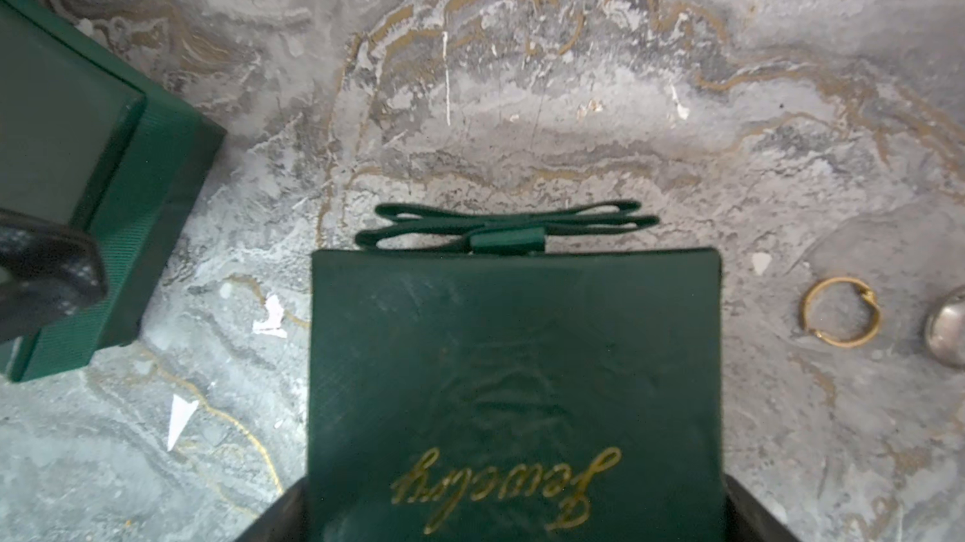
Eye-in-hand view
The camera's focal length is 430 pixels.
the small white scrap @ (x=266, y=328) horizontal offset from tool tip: 9 cm to the left
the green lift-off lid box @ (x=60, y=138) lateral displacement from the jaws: 12 cm to the left
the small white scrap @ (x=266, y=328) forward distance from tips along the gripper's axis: 6 cm
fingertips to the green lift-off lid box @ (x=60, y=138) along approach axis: 5 cm
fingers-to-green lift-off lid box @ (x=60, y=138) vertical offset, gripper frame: 6 cm up
